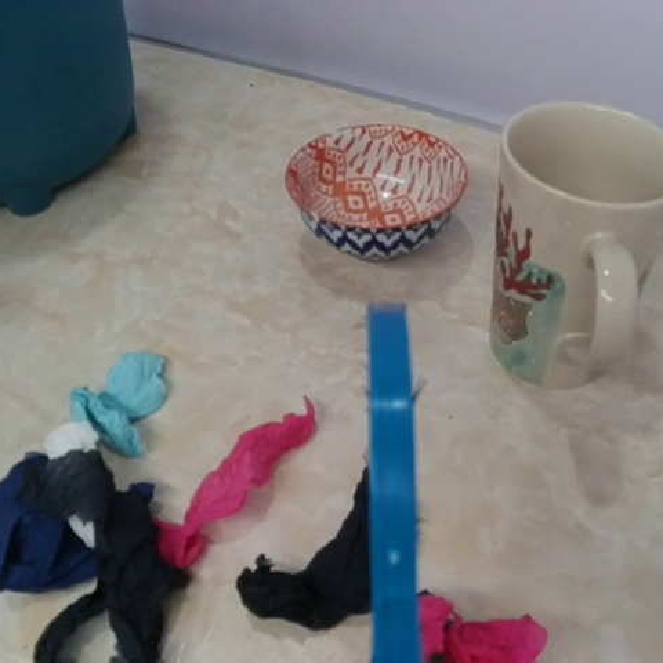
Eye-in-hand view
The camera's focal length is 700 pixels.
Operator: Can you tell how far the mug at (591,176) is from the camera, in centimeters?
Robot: I'd say 37.2 centimeters.
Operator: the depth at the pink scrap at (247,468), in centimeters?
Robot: Close to 33.3 centimeters.
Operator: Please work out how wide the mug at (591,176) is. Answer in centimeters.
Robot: I'd say 8.2 centimeters.
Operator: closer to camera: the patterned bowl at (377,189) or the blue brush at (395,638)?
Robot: Should be the blue brush.
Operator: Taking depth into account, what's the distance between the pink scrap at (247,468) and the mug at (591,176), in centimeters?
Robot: Roughly 23.7 centimeters.
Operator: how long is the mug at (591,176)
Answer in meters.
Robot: Approximately 0.156 meters.
